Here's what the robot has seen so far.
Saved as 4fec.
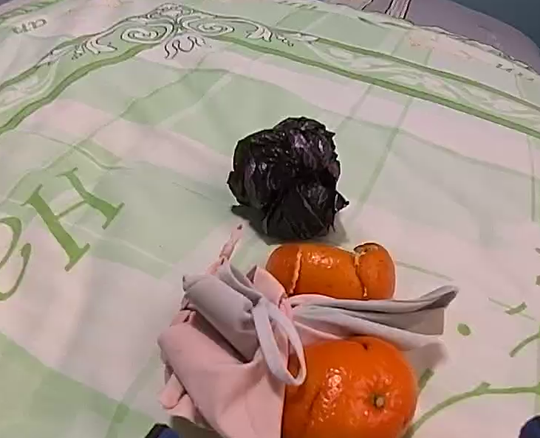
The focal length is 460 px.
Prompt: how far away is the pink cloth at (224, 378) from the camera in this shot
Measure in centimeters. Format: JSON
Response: {"value_cm": 14.5}

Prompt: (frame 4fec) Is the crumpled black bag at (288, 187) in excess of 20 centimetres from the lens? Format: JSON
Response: {"value": true}

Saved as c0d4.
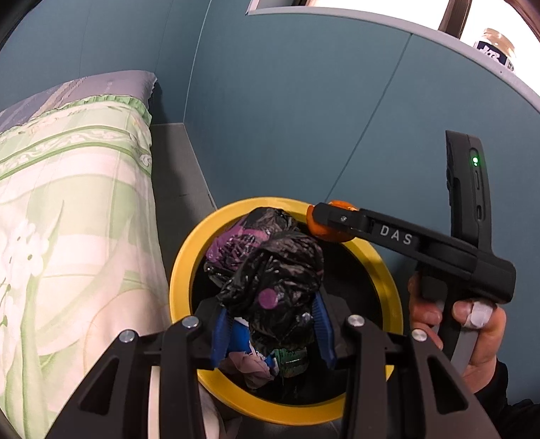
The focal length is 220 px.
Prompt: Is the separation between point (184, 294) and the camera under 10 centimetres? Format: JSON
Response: {"value": false}

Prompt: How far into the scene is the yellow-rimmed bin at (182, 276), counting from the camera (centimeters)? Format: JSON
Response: {"value_cm": 18.1}

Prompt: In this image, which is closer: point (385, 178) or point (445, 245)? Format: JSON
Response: {"value": "point (445, 245)"}

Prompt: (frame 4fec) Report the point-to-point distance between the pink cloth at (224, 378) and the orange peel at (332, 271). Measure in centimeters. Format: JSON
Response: {"value_cm": 7.7}

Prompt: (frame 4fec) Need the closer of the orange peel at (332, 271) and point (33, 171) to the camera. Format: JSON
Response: {"value": "orange peel at (332, 271)"}

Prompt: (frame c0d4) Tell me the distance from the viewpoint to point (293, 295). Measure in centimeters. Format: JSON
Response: {"value_cm": 8.5}

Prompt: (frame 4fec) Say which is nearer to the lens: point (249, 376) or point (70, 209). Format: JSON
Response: {"value": "point (249, 376)"}

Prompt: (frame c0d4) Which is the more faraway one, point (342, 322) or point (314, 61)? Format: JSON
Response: {"value": "point (314, 61)"}

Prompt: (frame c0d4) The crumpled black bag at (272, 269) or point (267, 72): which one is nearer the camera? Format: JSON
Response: {"value": "crumpled black bag at (272, 269)"}

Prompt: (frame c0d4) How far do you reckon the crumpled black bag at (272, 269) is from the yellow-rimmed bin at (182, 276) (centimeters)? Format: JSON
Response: {"value_cm": 12.9}

